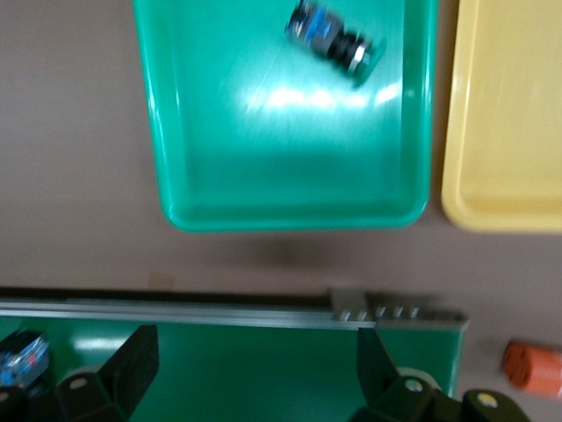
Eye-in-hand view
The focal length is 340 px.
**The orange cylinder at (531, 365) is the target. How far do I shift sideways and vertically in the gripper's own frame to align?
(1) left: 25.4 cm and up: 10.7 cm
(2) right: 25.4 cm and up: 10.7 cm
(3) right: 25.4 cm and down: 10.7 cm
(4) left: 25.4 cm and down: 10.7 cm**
3

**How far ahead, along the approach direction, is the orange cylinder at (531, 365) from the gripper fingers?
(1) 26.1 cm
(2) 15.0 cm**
2

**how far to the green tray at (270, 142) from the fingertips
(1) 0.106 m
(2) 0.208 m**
2

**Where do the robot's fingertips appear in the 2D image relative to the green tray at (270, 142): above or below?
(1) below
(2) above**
1

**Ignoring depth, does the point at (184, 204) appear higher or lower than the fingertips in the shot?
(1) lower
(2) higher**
2

